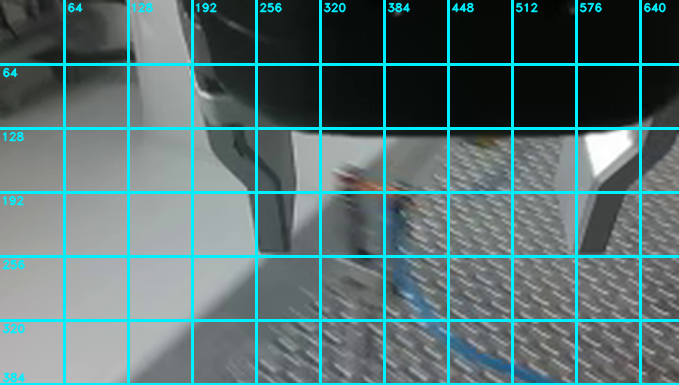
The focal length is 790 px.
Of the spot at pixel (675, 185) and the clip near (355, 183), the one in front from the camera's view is the clip near (355, 183).
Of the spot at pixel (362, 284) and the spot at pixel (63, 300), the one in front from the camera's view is the spot at pixel (362, 284).
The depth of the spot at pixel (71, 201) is 71 inches.
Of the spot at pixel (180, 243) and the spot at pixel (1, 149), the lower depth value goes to the spot at pixel (180, 243).
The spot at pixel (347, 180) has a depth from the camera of 13 inches.
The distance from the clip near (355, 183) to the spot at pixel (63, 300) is 52 inches.
